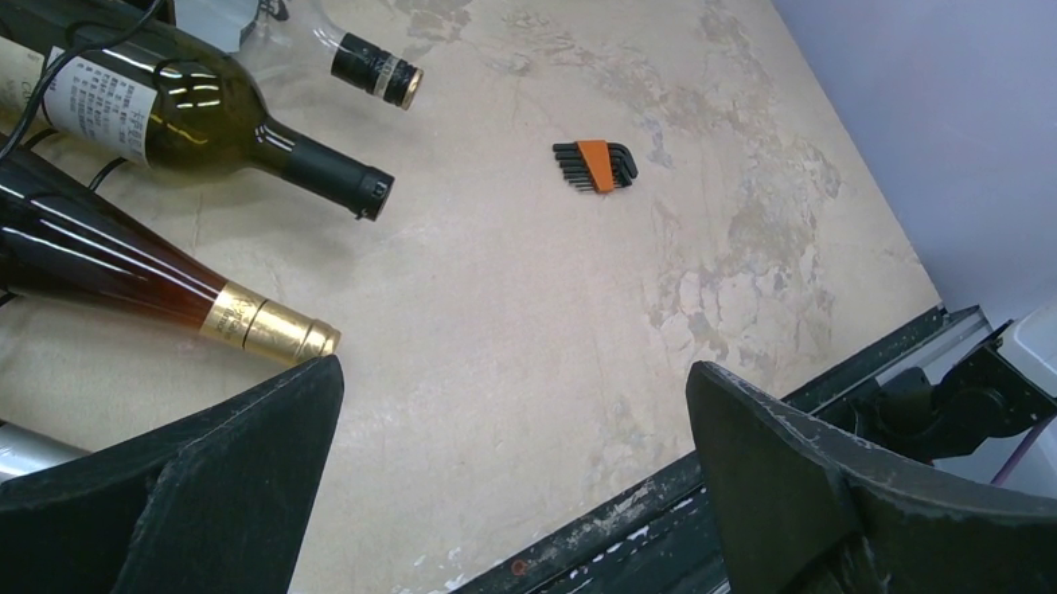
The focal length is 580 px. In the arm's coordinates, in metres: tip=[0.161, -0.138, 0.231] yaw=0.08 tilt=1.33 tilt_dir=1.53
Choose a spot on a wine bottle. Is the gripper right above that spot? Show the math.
Wine bottle: at (156, 96)
Spot straight below the gripper: (352, 475)
Error right in the image ≈ -0.133 m
Error up in the image ≈ 0.158 m
Image right, in the arm's axes = (cos(yaw), sin(yaw)) = (cos(0.08), sin(0.08)) = (0.997, 0.080)
Image up, in the arm's axes = (-sin(yaw), cos(yaw)) = (-0.080, 0.997)
Move = error right × image right + error up × image up = -0.133 × (0.997, 0.080) + 0.158 × (-0.080, 0.997) = (-0.145, 0.147) m
Goal = tip + move = (0.161, -0.138) + (-0.145, 0.147) = (0.016, 0.009) m
Distance to move = √((-0.145)² + 0.147²) = 0.206 m
Lined up (within 0.02 m)? 0.206 ≥ 0.02, so no
